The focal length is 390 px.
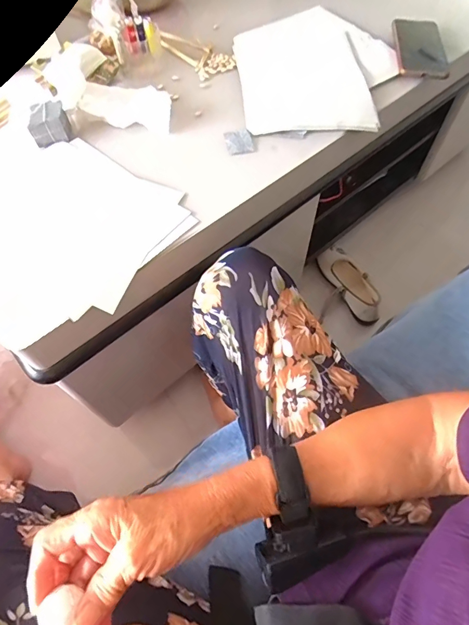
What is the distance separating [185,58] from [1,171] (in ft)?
1.180

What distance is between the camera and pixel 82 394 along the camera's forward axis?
0.819 meters

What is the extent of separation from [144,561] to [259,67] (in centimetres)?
94.8

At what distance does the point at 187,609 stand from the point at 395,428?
9.57 inches

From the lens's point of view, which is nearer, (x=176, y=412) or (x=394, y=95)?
(x=394, y=95)

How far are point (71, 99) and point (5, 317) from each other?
1.128ft

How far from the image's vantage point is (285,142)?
56.1 cm

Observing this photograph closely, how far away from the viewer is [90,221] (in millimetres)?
501

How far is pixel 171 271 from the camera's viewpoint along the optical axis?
652 mm

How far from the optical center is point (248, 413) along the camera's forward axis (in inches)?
15.88

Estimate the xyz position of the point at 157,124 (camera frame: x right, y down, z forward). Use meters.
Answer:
(-0.112, -0.273, 0.564)

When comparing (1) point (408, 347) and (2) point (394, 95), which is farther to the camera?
(2) point (394, 95)

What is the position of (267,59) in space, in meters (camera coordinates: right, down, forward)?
(0.073, -0.559, 0.856)

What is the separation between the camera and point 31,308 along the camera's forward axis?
431 mm

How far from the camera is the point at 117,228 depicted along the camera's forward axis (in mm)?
489

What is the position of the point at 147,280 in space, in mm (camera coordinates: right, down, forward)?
(-143, -53, 642)

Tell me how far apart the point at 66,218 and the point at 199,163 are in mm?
194

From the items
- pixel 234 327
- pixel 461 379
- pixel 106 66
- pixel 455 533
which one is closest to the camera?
pixel 455 533

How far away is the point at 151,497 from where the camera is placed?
0.943 feet

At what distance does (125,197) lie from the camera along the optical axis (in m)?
0.516

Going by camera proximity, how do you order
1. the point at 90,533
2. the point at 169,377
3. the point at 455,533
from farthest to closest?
the point at 169,377, the point at 90,533, the point at 455,533

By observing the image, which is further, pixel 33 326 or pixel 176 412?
pixel 176 412

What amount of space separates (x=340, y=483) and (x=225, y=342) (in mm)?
176
